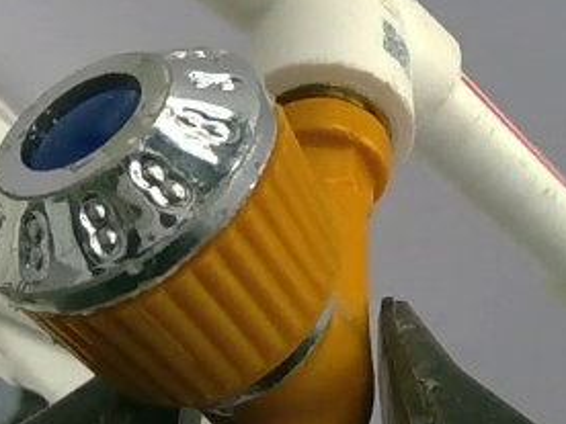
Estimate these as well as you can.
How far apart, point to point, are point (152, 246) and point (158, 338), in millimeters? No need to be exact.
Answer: ~12 mm
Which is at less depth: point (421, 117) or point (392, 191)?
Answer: point (421, 117)
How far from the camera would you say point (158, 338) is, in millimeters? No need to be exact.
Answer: ~91 mm
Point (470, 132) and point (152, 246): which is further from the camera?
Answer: point (470, 132)
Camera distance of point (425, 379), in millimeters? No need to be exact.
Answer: ~101 mm
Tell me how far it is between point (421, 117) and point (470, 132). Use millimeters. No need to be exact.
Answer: ~18 mm
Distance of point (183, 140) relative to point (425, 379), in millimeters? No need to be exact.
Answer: ~43 mm
